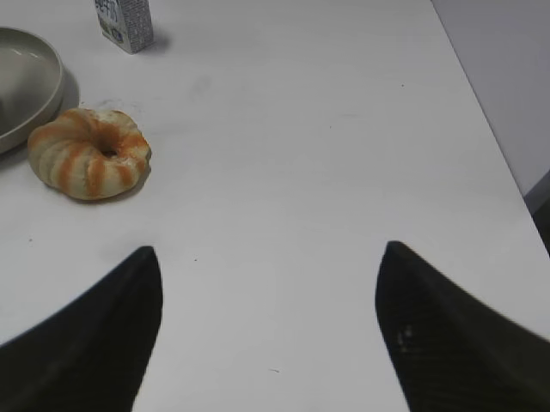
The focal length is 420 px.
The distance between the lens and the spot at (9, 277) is 37 centimeters.
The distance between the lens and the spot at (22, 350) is 7 centimeters.
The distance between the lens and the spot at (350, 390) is 31 centimeters.
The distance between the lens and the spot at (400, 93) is 51 centimeters.
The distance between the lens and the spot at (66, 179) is 39 centimeters.
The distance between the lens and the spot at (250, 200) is 41 centimeters.
